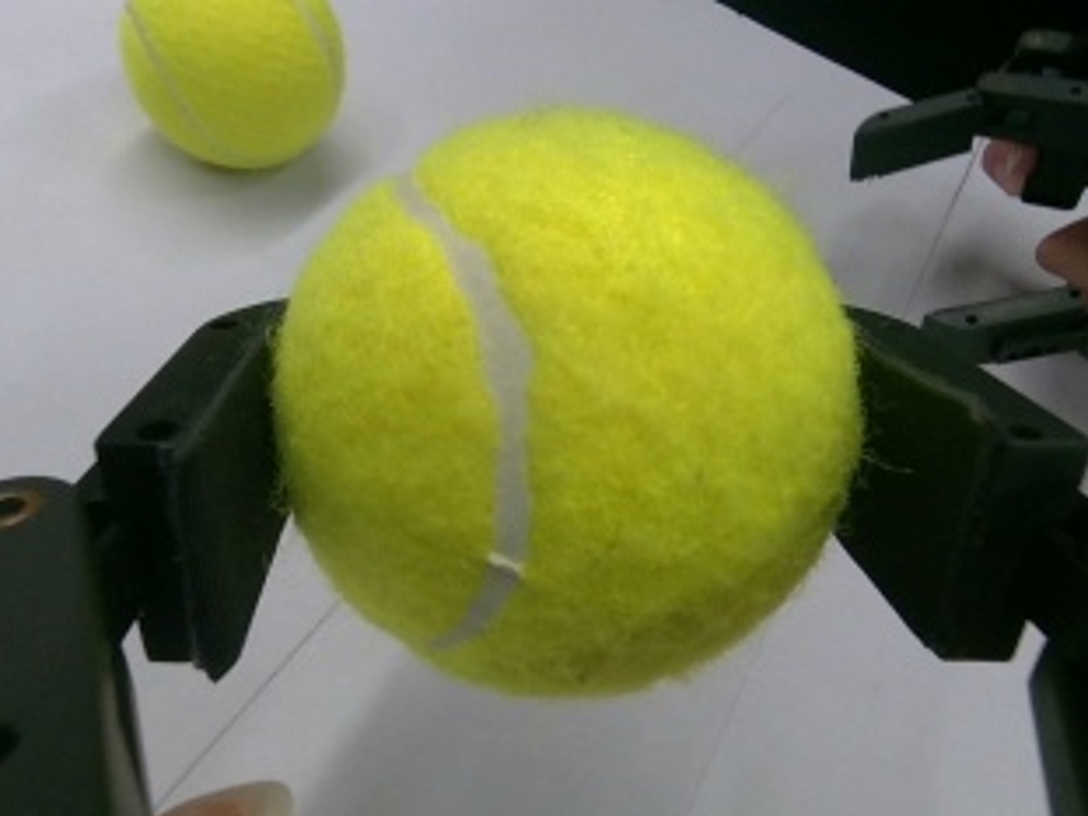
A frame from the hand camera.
> What distance separates the tennis ball at 568,404 from the camera?
(A) 7.4 cm
(B) 13.5 cm
A
> How wide does the hand have to open to take the tennis ball at 568,404?
(A) 3.8 cm
(B) 6.7 cm
(C) 11.7 cm
(D) 2.2 cm
B
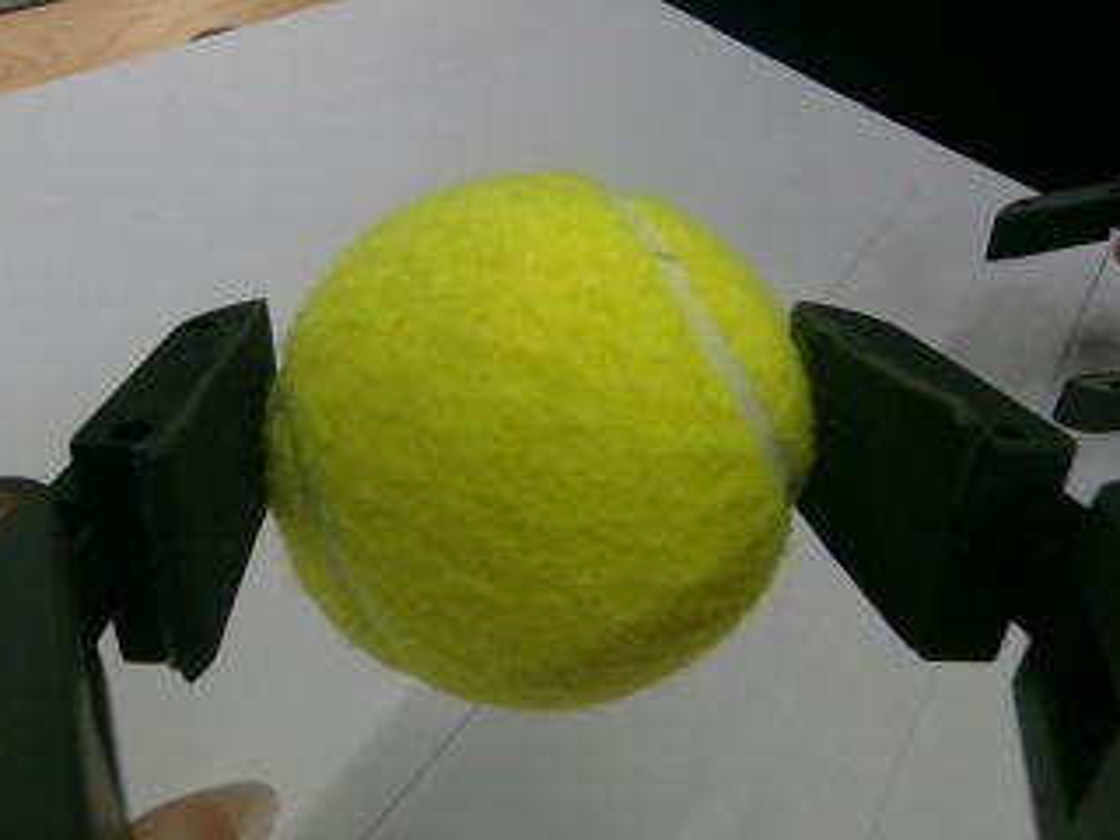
> What distance separates the tennis ball from the camera?
(A) 7.8 cm
(B) 5.2 cm
A
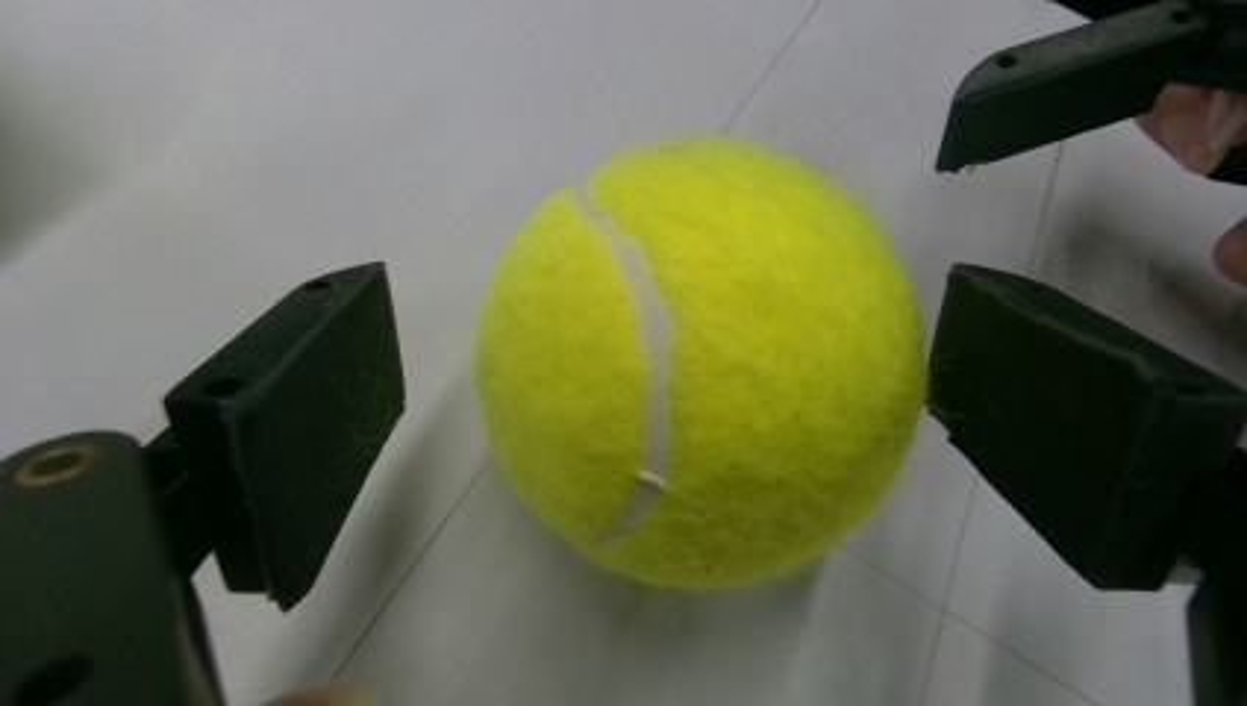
> What distance separates the tennis ball from the camera?
(A) 3.7 cm
(B) 7.0 cm
B
